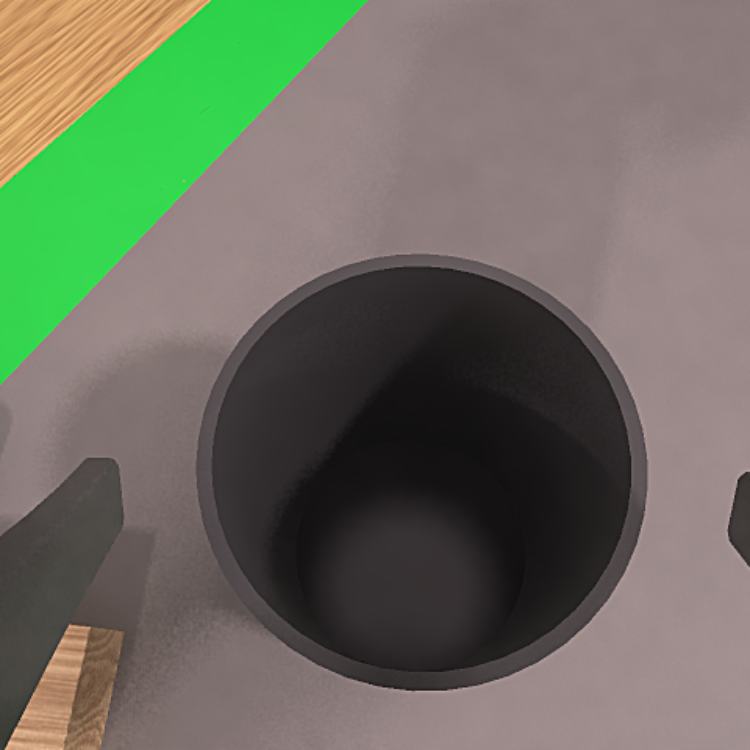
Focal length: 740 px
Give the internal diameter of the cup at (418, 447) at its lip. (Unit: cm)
8.5 centimetres
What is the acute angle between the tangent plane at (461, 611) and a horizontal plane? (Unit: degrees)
0 deg
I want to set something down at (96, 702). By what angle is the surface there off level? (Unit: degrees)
90 deg
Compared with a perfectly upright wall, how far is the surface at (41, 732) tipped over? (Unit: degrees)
90 deg
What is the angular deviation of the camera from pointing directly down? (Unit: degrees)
22 deg
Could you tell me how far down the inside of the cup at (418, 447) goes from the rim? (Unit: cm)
13.3 centimetres
